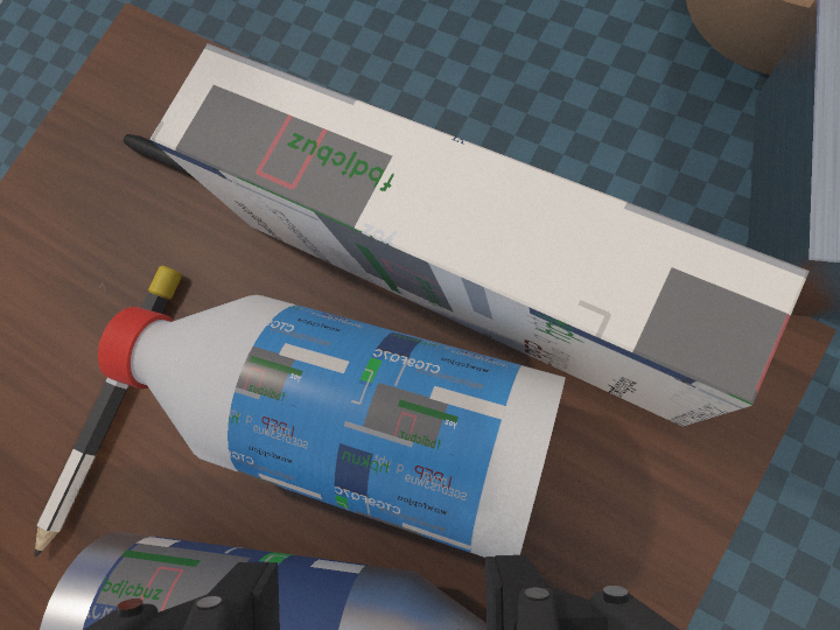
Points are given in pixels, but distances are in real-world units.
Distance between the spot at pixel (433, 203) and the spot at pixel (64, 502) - 20.5 centimeters
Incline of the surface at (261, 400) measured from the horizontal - 10 deg
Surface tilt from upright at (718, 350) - 90 deg
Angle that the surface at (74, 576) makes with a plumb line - 53 deg
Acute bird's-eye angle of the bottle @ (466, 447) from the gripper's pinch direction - 19 deg
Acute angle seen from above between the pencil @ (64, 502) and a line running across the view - 68 deg
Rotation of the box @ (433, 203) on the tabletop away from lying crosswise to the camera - 27 deg
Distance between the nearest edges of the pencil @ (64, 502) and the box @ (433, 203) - 3.8 centimeters
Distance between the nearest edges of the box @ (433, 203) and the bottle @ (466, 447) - 0.7 centimeters
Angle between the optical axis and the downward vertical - 17 deg
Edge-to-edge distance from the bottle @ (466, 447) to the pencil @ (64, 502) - 1.4 centimeters
